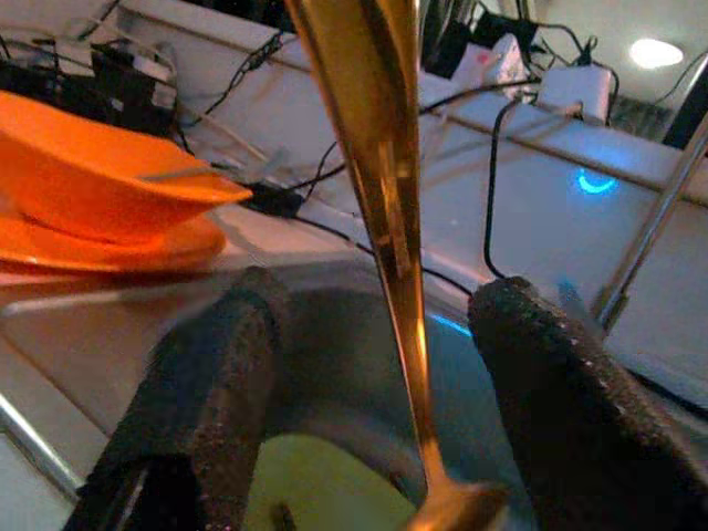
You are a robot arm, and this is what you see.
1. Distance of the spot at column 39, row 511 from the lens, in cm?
12.3 cm
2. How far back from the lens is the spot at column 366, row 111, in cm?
6.4 cm
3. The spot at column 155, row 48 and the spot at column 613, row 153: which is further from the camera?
the spot at column 155, row 48
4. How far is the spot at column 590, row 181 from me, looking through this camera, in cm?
46.8 cm
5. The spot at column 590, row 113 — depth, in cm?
44.3 cm
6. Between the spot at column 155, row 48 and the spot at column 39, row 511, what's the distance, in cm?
82.0 cm
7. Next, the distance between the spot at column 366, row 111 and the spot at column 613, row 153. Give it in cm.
47.7 cm
